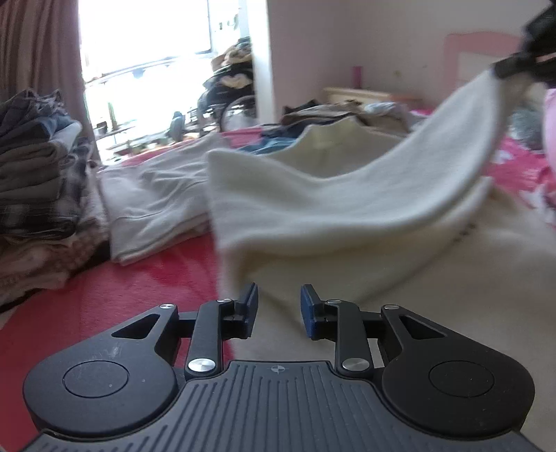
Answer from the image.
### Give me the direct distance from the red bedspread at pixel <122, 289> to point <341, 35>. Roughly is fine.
Approximately 7 feet

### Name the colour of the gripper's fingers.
The gripper's fingers are black.

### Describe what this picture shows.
A black two-fingered gripper is in front of a pale garment spread on a bed, with stacks and piles of other clothes around it and a bright window behind.

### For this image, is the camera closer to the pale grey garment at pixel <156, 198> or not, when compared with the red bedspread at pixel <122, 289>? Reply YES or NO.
NO

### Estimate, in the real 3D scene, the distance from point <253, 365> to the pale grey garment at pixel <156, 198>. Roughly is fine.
Approximately 1 foot

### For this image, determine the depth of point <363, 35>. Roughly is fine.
Approximately 5 feet

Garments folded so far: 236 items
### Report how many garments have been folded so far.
So far, 236 items have been folded.

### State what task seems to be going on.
Folding clothes on a bed.

